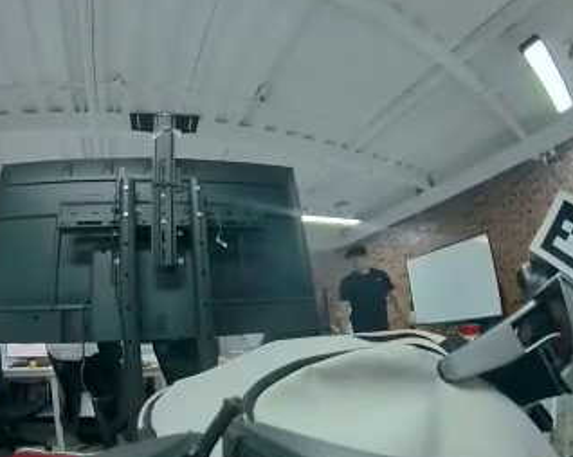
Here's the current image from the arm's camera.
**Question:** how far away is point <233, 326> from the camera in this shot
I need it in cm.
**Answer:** about 81.3 centimetres

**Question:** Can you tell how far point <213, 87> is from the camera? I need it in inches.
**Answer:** about 88.8 inches

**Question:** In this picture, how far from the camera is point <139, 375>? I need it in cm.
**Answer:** about 56.4 centimetres

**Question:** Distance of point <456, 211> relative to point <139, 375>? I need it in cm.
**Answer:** about 450.5 centimetres

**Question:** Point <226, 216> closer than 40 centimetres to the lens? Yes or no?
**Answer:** no

